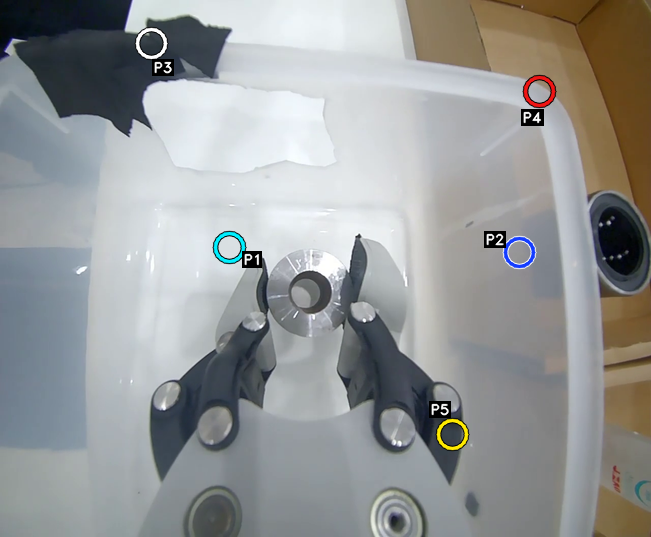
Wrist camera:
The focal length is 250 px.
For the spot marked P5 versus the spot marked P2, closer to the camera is the spot marked P5.
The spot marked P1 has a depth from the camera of 0.159 metres.
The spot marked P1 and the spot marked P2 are 0.150 metres apart.
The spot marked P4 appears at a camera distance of 0.076 metres.
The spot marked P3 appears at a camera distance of 0.066 metres.
